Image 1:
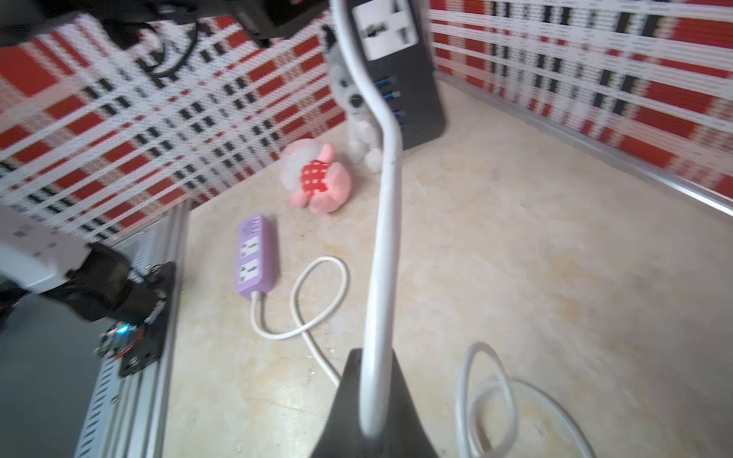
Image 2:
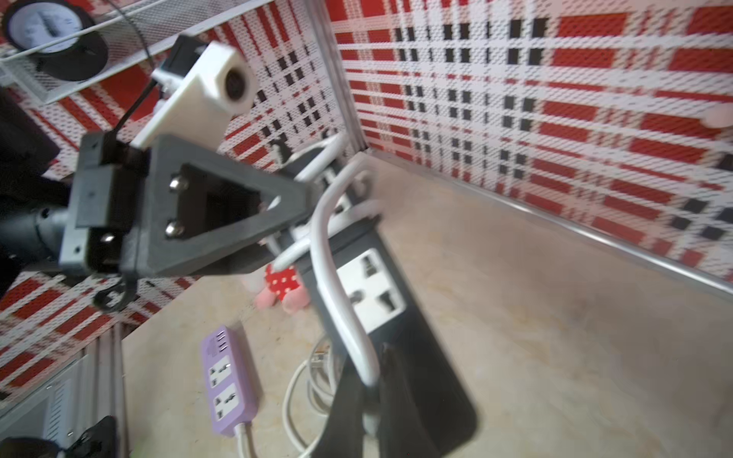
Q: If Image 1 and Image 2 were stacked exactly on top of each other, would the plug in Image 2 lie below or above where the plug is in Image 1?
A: Below
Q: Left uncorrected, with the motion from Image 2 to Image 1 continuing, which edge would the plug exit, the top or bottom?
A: Top
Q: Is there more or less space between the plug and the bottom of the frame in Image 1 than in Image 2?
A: More
